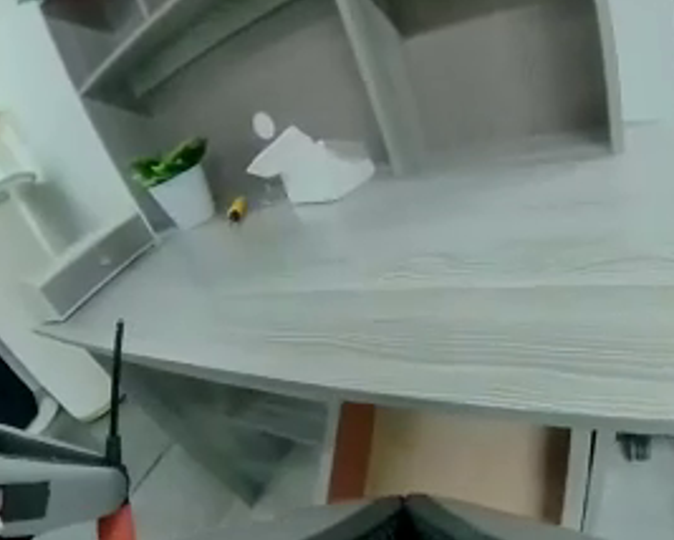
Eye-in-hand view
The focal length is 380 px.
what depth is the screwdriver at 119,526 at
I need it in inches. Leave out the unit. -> 7.4
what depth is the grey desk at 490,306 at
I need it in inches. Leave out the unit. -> 8.0
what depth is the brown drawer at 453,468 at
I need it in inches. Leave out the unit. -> 10.6
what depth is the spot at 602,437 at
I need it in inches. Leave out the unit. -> 7.6
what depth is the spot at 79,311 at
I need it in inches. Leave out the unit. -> 23.0
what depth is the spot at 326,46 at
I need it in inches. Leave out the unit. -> 21.7
